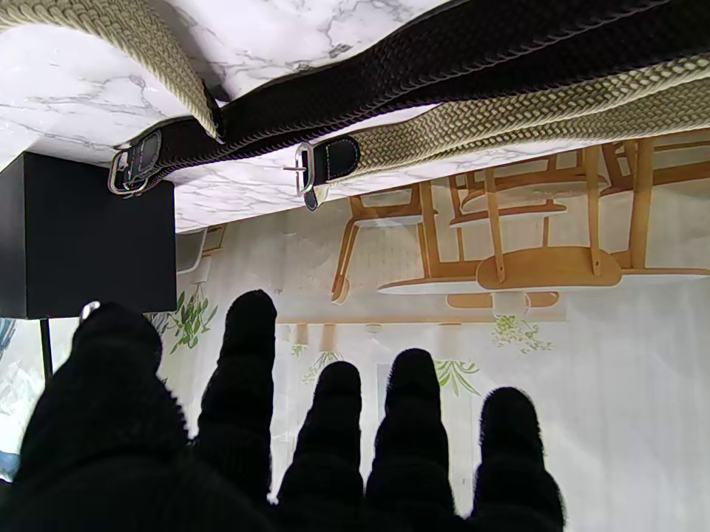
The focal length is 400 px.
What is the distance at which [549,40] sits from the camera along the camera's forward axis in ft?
0.575

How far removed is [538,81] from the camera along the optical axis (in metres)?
0.213

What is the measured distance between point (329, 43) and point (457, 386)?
0.521m

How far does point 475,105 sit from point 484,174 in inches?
15.56

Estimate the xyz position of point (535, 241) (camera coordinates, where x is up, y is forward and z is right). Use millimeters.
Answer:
(33, 616, 257)

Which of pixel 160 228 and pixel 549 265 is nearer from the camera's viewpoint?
pixel 160 228

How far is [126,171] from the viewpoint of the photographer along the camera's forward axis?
0.318 meters

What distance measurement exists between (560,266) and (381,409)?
1.106 ft

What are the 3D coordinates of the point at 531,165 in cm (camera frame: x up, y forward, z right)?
(14.4, 62.5, 25.3)

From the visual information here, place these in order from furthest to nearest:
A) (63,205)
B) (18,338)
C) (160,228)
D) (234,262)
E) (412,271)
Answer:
(18,338)
(234,262)
(412,271)
(160,228)
(63,205)

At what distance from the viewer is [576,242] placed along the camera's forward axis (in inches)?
23.56

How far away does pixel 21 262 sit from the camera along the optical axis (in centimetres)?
31.9

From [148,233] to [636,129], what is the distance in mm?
421

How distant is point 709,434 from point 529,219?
0.333m

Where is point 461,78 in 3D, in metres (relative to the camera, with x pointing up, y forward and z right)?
(0.094, 0.214, 0.053)

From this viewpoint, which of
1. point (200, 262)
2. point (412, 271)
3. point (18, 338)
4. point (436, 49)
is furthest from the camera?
point (18, 338)

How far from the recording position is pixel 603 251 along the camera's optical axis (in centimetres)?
58.6

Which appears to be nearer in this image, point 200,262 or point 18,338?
point 200,262

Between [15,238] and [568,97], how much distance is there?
1.441 feet

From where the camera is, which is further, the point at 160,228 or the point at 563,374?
the point at 563,374

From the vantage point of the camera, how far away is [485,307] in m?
0.622

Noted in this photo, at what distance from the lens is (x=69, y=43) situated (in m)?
0.194

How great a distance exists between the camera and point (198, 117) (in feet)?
0.775
